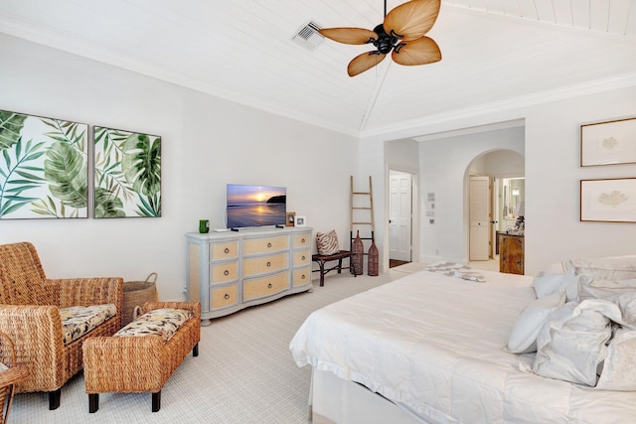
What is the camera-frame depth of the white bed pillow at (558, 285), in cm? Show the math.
Opposite edges: (532, 285), (578, 285)
Real size across the line of sight ≈ 31.4 cm
Apparent size = 578 - 532 = 46 px
Focal length ≈ 300 px
Distance from the camera = focal length · real size / apparent size = 300 · 31.4 / 46 = 204.8 cm
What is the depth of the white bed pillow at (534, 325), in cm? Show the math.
Opposite edges: (556, 291), (517, 354)
Real size across the line of sight ≈ 33.7 cm
Apparent size = √((556 - 517)² + (354 - 291)²) = 74 px
Distance from the camera = focal length · real size / apparent size = 300 · 33.7 / 74 = 136.6 cm
